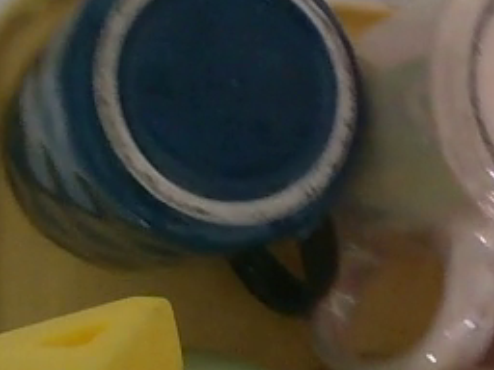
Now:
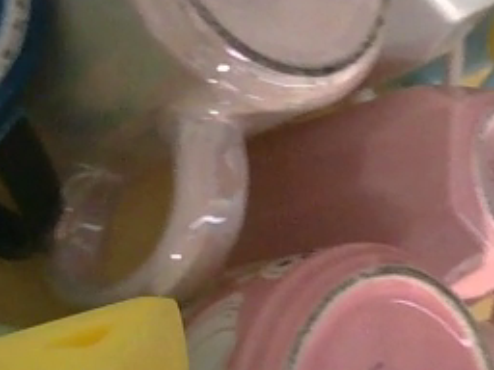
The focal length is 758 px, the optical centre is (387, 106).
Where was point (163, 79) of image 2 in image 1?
[448, 204]
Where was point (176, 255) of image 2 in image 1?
[432, 357]
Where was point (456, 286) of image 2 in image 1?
out of view
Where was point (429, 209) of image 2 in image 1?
out of view
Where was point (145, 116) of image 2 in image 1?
[423, 227]
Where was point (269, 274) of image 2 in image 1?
out of view
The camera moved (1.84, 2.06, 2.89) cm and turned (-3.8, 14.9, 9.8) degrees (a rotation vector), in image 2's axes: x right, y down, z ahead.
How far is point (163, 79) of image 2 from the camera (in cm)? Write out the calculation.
In image 1: (448, 204)
Lens distortion: small
Corrected for the turn = (448, 204) rotated by (3.8, -14.9, -9.8) degrees = (262, 159)
Shift in x = 262 - 163 = 99 px
Pixels from centre = 262 - 387 = -125 px
Depth = (focal length * move right - pixels from centre * move ahead) / shift = (758 * 1.84 - (-125) * 2.89) / 99 = (1394.72 - (-361.25)) / 99 = 1755.97 / 99 = 17.7 cm
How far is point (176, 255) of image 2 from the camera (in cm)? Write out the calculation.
In image 1: (432, 357)
Lens distortion: small
Corrected for the turn = (432, 357) rotated by (3.8, -14.9, -9.8) degrees = (273, 311)
Shift in x = 273 - 176 = 97 px
Pixels from centre = 273 - 387 = -114 px
Depth = (focal length * move right - pixels from centre * move ahead) / shift = (758 * 1.84 - (-114) * 2.89) / 97 = (1394.72 - (-329.46)) / 97 = 1724.18 / 97 = 17.8 cm
